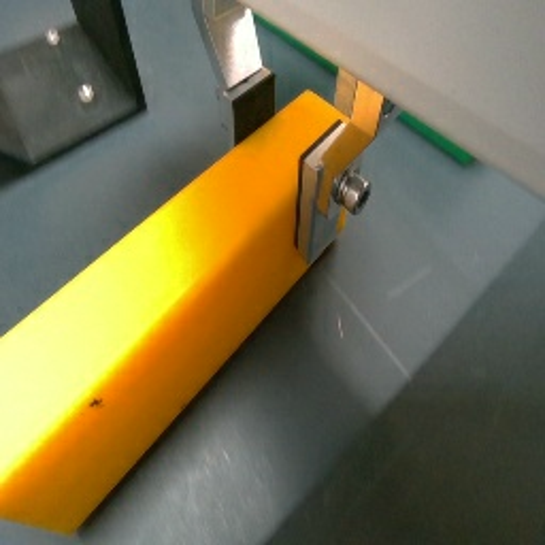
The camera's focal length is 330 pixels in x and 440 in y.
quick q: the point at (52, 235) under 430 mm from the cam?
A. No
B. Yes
B. Yes

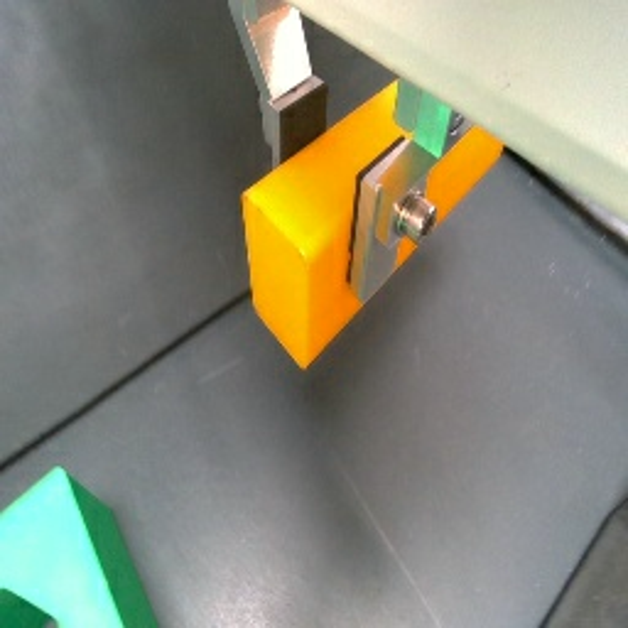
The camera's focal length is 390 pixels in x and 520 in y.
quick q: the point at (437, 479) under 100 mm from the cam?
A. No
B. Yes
A. No

